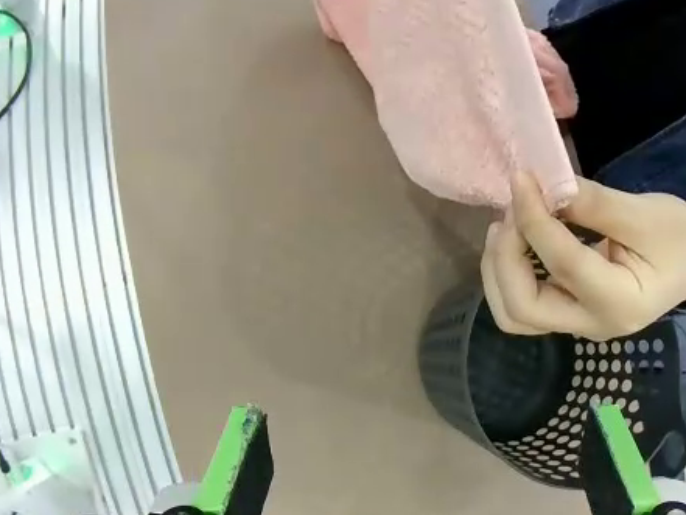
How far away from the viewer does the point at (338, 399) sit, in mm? Close to 620 millimeters.
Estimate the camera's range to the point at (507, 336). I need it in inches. It's about 26.1 inches away.
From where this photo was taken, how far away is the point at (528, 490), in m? That's 0.648 meters.
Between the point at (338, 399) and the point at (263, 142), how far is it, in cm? That's roughly 30.7 centimeters.
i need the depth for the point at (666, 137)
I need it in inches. The depth is 22.2 inches.
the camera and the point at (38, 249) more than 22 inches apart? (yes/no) Yes.
